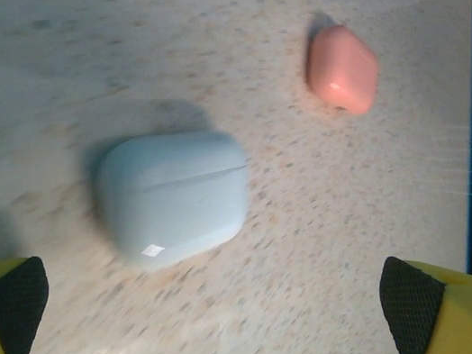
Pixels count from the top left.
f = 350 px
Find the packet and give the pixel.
I can't find the packet in this picture.
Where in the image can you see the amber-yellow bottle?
I can't find the amber-yellow bottle in this picture.
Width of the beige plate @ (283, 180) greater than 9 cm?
The camera can't see the beige plate from here.
